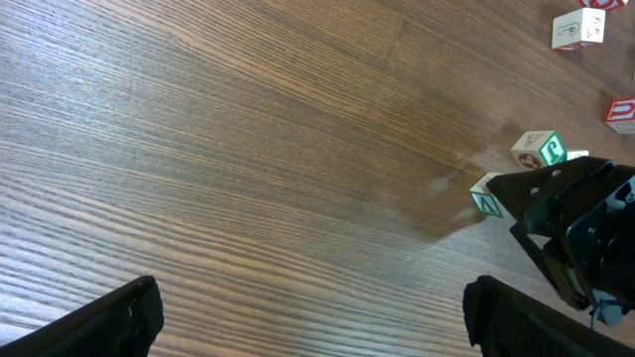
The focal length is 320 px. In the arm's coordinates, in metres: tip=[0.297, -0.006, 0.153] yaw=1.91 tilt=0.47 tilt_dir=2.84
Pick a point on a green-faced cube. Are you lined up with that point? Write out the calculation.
Green-faced cube: at (490, 207)
Going straight down, the gripper lands at: (254, 204)
Offset right in the image ≈ 0.217 m
Offset up in the image ≈ -0.009 m
Image right, in the arm's axes = (cos(yaw), sin(yaw)) = (cos(1.91), sin(1.91)) = (-0.333, 0.943)
Image up, in the arm's axes = (-sin(yaw), cos(yaw)) = (-0.943, -0.333)
Move = offset right × image right + offset up × image up = 0.217 × (-0.333, 0.943) + (-0.009) × (-0.943, -0.333) = (-0.064, 0.208) m
Goal = tip + move = (0.297, -0.006) + (-0.064, 0.208) = (0.233, 0.202) m
Distance to move = √((-0.064)² + 0.208²) = 0.218 m
Lined up (within 0.02 m)? 0.218 ≥ 0.02, so no
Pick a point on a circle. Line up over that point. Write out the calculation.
Circle: at (528, 159)
Going straight down, the gripper lands at: (254, 204)
Offset right in the image ≈ 0.267 m
Offset up in the image ≈ 0.037 m
Image right, in the arm's axes = (cos(yaw), sin(yaw)) = (cos(1.91), sin(1.91)) = (-0.333, 0.943)
Image up, in the arm's axes = (-sin(yaw), cos(yaw)) = (-0.943, -0.333)
Move = offset right × image right + offset up × image up = 0.267 × (-0.333, 0.943) + 0.037 × (-0.943, -0.333) = (-0.124, 0.239) m
Goal = tip + move = (0.297, -0.006) + (-0.124, 0.239) = (0.173, 0.233) m
Distance to move = √((-0.124)² + 0.239²) = 0.269 m
Lined up before the move (within 0.02 m)? 0.269 ≥ 0.02, so no
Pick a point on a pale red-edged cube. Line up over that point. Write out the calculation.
Pale red-edged cube: at (620, 115)
Going straight down, the gripper lands at: (254, 204)
Offset right in the image ≈ 0.402 m
Offset up in the image ≈ 0.086 m
Image right, in the arm's axes = (cos(yaw), sin(yaw)) = (cos(1.91), sin(1.91)) = (-0.333, 0.943)
Image up, in the arm's axes = (-sin(yaw), cos(yaw)) = (-0.943, -0.333)
Move = offset right × image right + offset up × image up = 0.402 × (-0.333, 0.943) + 0.086 × (-0.943, -0.333) = (-0.215, 0.350) m
Goal = tip + move = (0.297, -0.006) + (-0.215, 0.350) = (0.082, 0.344) m
Distance to move = √((-0.215)² + 0.350²) = 0.411 m
Lined up before the move (within 0.02 m)? 0.411 ≥ 0.02, so no
